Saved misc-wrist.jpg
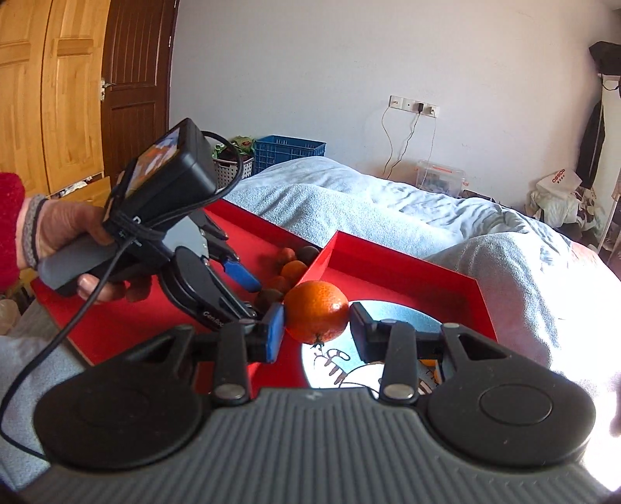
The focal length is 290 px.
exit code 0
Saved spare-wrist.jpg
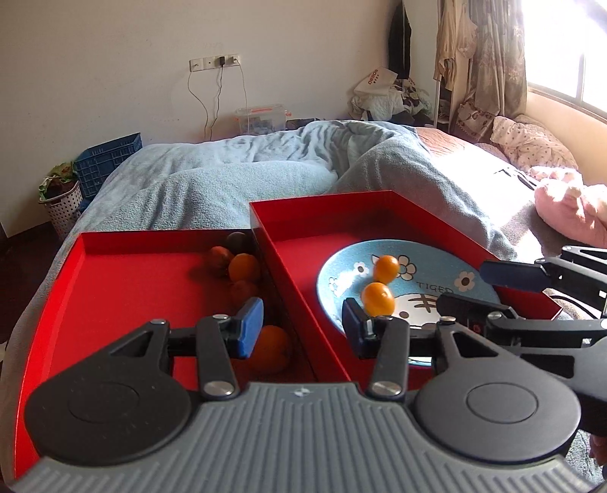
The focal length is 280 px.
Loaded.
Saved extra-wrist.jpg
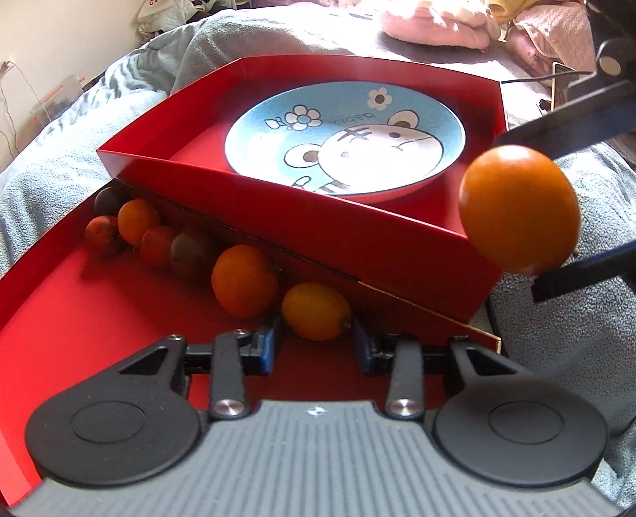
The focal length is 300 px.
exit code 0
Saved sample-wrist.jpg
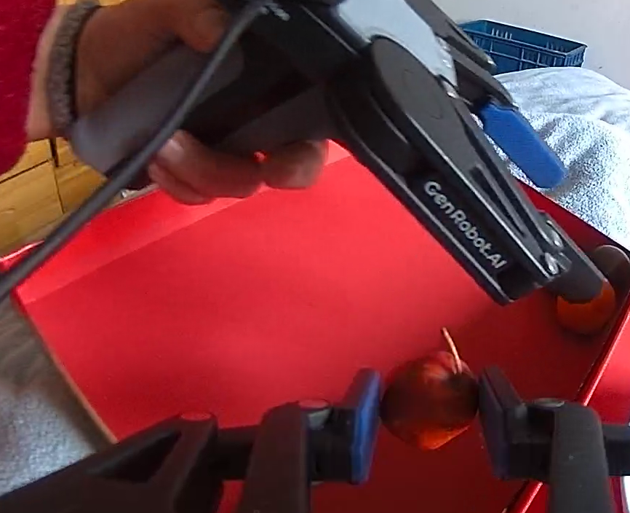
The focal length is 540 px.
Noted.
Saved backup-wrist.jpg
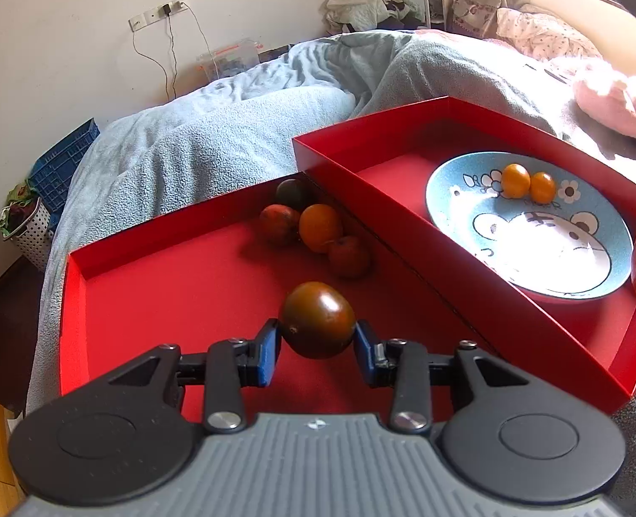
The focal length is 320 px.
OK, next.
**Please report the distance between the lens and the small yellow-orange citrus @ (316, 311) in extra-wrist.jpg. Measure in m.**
0.14

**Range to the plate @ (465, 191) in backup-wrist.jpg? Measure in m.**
0.29

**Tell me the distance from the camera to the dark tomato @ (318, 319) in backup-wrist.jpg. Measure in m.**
0.14

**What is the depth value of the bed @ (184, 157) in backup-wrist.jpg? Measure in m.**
0.33

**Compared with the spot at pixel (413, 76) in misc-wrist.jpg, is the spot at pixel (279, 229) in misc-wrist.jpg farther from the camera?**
no

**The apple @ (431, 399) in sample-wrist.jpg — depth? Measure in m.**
0.13

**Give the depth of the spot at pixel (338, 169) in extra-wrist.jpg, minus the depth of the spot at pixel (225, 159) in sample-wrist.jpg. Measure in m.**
0.06

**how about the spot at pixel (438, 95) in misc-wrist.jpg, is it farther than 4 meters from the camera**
no

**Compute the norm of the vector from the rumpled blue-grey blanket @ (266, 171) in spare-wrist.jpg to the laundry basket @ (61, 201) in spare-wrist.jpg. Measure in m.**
1.60

